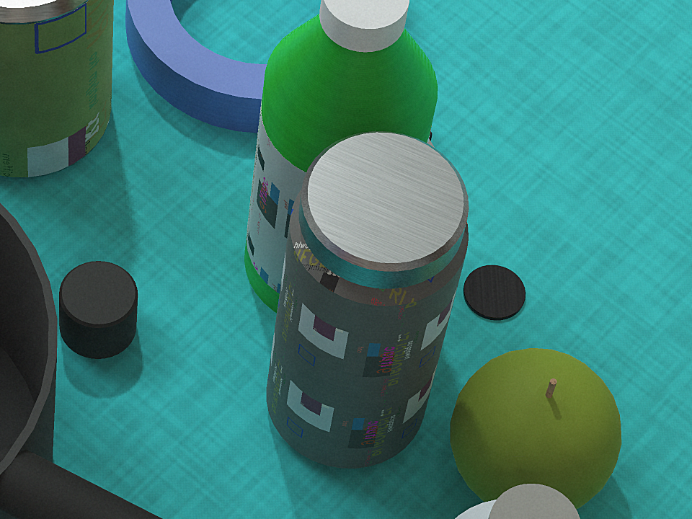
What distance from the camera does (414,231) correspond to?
0.800 metres

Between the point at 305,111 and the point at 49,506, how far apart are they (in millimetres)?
167

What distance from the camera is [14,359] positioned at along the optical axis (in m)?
0.918

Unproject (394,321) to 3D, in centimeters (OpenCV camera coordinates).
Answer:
(1.7, 2.1, 81.7)

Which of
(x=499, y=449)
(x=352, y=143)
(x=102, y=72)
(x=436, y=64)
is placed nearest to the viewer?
(x=352, y=143)

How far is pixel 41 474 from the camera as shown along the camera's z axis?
793 mm

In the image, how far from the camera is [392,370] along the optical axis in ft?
2.780

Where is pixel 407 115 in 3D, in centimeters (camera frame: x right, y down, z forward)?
(2.2, -5.1, 84.7)

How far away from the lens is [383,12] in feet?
2.676

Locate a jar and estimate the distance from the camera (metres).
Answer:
(365,297), 0.806 metres

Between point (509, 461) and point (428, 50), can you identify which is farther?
point (428, 50)

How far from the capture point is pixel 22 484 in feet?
2.599

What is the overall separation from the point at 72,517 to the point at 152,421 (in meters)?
0.136

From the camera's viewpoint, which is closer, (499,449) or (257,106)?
(499,449)

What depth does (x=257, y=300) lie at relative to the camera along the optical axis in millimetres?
951

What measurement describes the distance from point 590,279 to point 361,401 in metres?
0.149

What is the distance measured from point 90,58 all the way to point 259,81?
8.5 cm

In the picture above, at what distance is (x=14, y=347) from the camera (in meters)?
0.910
